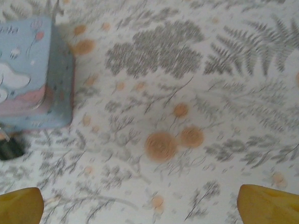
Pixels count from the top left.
**how far sideways is the padlock at (x=6, y=147) from the tool tip
A rough figure will do.**
left: 17 centimetres

**what depth is the padlock at (x=6, y=147) at
A rough figure will do.**
~25 centimetres

